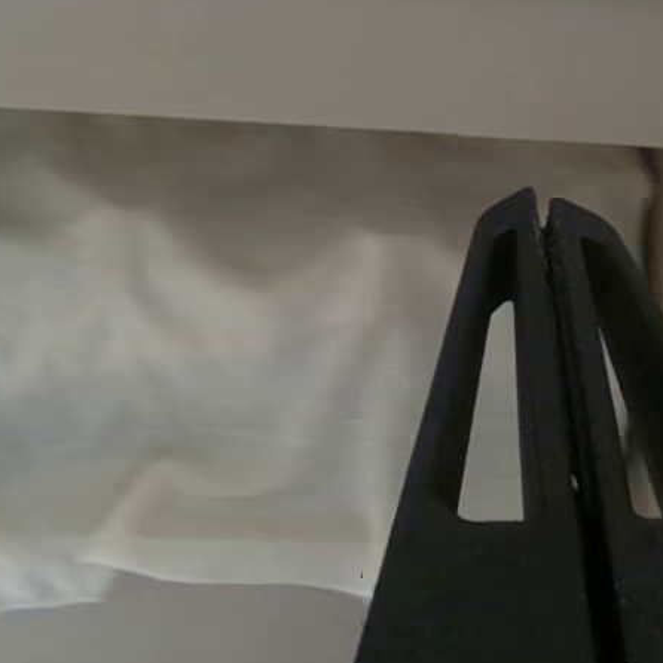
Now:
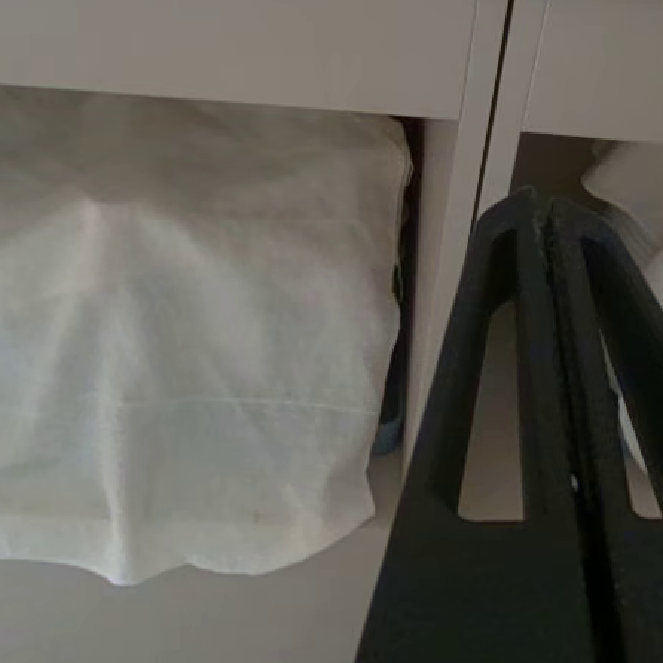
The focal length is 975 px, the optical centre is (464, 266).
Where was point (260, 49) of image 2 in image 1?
[647, 94]
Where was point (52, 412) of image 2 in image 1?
[319, 439]
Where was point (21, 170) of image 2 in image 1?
[287, 202]
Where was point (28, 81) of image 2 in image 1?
[415, 127]
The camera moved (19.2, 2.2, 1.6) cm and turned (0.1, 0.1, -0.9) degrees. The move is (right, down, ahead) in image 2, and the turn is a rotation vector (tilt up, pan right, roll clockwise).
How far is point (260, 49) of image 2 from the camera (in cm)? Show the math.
Same point in image 1: (647, 94)
Lens distortion: small
Without the rotation = (647, 94) rotated by (-0.1, -0.1, 0.9) degrees = (648, 99)
Parallax in x = 648 - 260 = 388 px
Pixels from centre = 648 - 464 = 184 px
Depth = (focal length × move right - pixels from centre × move ahead) / parallax = (975 × 19.2 - 184 × 1.6) / 388 = (18720 - 294.4) / 388 = 18425.6 / 388 = 47.5 cm
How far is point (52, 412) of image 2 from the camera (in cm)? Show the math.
Same point in image 1: (319, 439)
Lens distortion: small
Without the rotation = (319, 439) rotated by (-0.1, -0.1, 0.9) degrees = (315, 438)
Parallax in x = 315 - 52 = 263 px
Pixels from centre = 315 - 464 = -149 px
Depth = (focal length × move right - pixels from centre × move ahead) / parallax = (975 × 19.2 - (-149) × 1.6) / 263 = (18720 - (-238.4)) / 263 = 18958.4 / 263 = 72.1 cm
